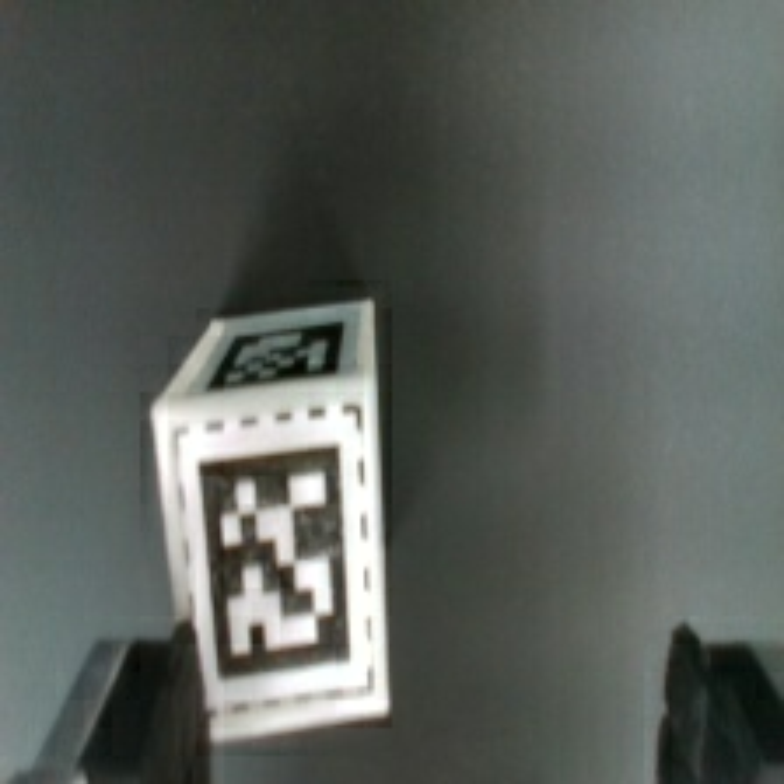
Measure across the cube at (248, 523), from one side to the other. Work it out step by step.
True size ~ 3.0 cm
Edges: (164, 529), (381, 516)
Apparent size = sqrt((381 - 164)**2 + (529 - 516)**2) = 217 px
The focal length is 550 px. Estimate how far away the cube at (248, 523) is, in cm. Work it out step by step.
Depth = focal length * true size / apparent size = 550 * 3.0 / 217 = 7.6 cm
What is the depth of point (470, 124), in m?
0.102
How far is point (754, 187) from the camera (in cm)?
10.7
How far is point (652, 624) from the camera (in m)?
0.120
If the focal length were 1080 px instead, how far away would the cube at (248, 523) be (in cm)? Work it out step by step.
Depth = focal length * true size / apparent size = 1080 * 3.0 / 217 = 14.9 cm
